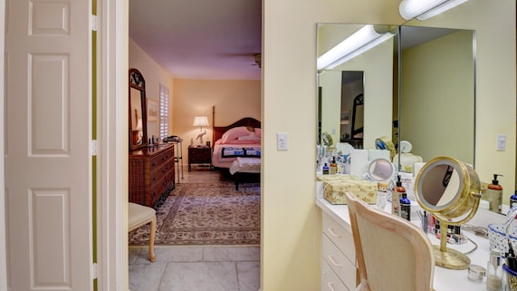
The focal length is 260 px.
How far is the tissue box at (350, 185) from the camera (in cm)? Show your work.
Opposite edges: (322, 190), (377, 189)
Physical span ≈ 34.2 cm
Span in pixels = √((377 - 322)² + (190 - 189)²) = 55 px
Depth = focal length × physical span / span in pixels = 260 × 34.2 / 55 = 161.7 cm
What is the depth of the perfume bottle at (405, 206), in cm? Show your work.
Opposite edges: (405, 192), (405, 219)
Physical span ≈ 13.3 cm
Span in pixels = 219 - 192 = 27 px
Depth = focal length × physical span / span in pixels = 260 × 13.3 / 27 = 128.1 cm
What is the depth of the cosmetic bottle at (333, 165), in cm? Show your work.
Opposite edges: (333, 156), (333, 174)
Physical span ≈ 12.9 cm
Span in pixels = 174 - 156 = 18 px
Depth = focal length × physical span / span in pixels = 260 × 12.9 / 18 = 186.3 cm
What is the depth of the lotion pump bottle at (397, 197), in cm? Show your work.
Opposite edges: (400, 179), (391, 211)
Physical span ≈ 17.7 cm
Span in pixels = √((400 - 391)² + (211 - 179)²) = 33 px
Depth = focal length × physical span / span in pixels = 260 × 17.7 / 33 = 139.5 cm
